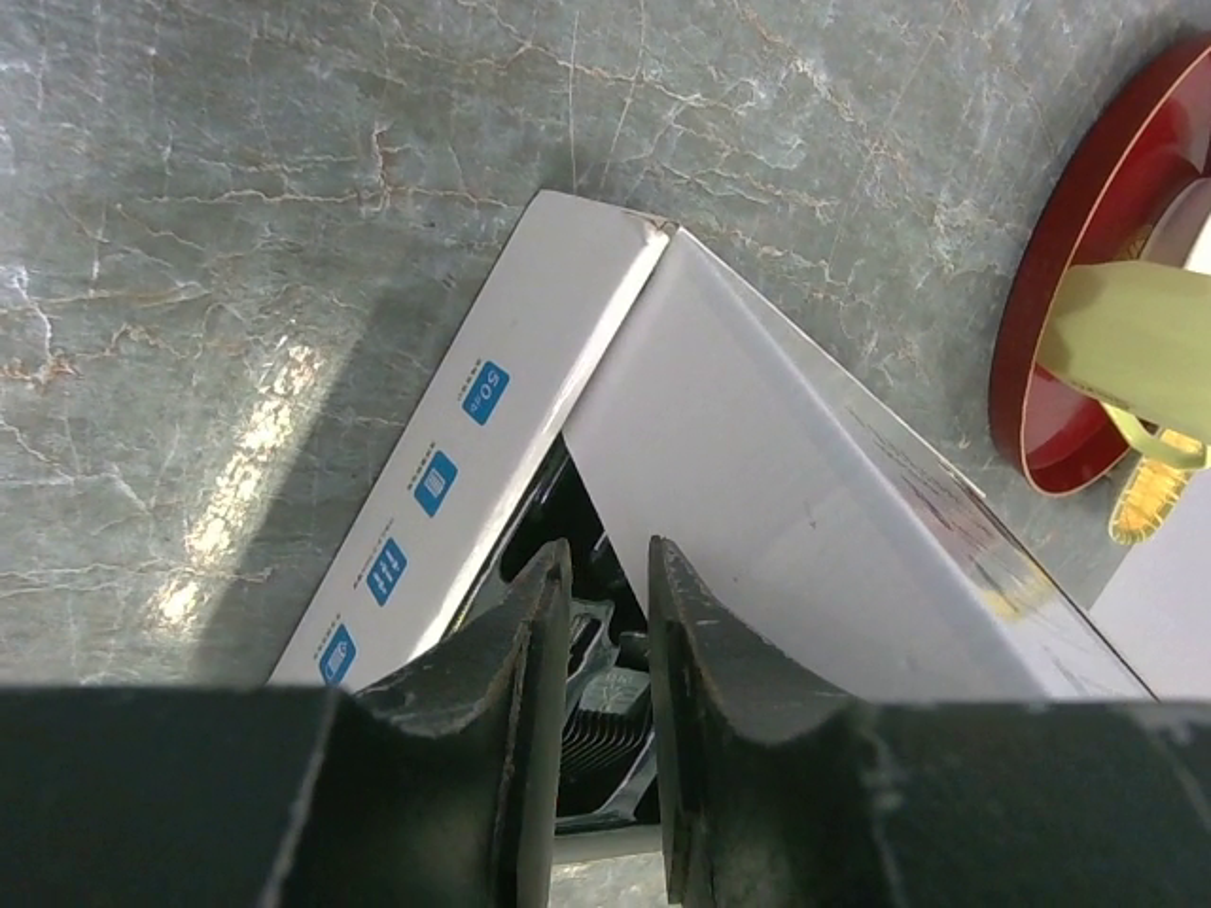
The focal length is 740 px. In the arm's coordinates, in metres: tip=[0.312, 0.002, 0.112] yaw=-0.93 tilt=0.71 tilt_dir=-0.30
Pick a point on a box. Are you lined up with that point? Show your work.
Box: at (716, 434)
Spot straight below the gripper: (485, 448)
Error right in the picture ≈ 0.028 m
Error up in the picture ≈ 0.018 m
Picture right, in the arm's axes = (cos(yaw), sin(yaw)) = (cos(-0.93), sin(-0.93)) = (0.598, -0.802)
Picture up, in the arm's axes = (-sin(yaw), cos(yaw)) = (0.802, 0.598)
Move = error right * picture right + error up * picture up = 0.028 * (0.598, -0.802) + 0.018 * (0.802, 0.598) = (0.031, -0.012) m
New position = tip + move = (0.312, 0.002) + (0.031, -0.012) = (0.343, -0.010) m
Length of the move = sqrt(0.031^2 + (-0.012)^2) = 0.033 m
Lined up (within 0.02 m)? 0.033 >= 0.02, so no
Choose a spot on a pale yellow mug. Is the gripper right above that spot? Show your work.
Pale yellow mug: at (1128, 322)
Spot straight below the gripper: (485, 448)
Error right in the picture ≈ 0.363 m
Error up in the picture ≈ -0.031 m, ignoring height (the point only appears above the landing spot because of the viewpoint)
Picture right, in the arm's axes = (cos(yaw), sin(yaw)) = (cos(-0.93), sin(-0.93)) = (0.598, -0.802)
Picture up, in the arm's axes = (-sin(yaw), cos(yaw)) = (0.802, 0.598)
Move = error right * picture right + error up * picture up = 0.363 * (0.598, -0.802) + (-0.031) * (0.802, 0.598) = (0.192, -0.310) m
New position = tip + move = (0.312, 0.002) + (0.192, -0.310) = (0.504, -0.308) m
Length of the move = sqrt(0.192^2 + (-0.310)^2) = 0.365 m
Lined up (within 0.02 m)? 0.365 >= 0.02, so no
